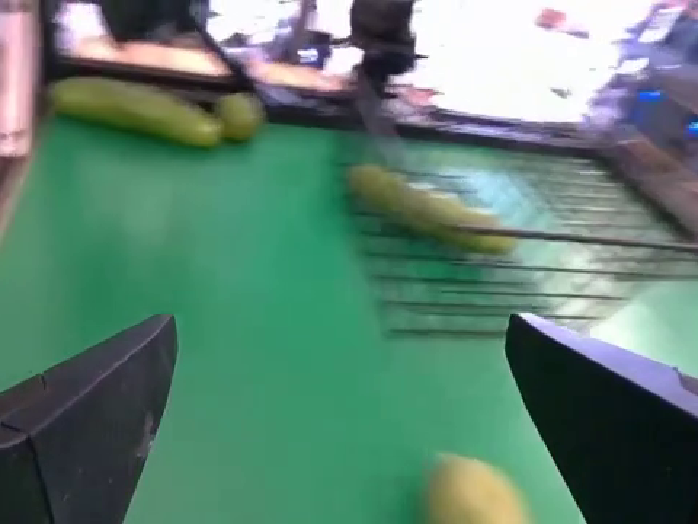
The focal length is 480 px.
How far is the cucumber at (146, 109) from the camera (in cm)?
44.1
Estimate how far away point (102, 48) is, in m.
0.536
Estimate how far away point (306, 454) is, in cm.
26.7
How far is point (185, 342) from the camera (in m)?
0.302
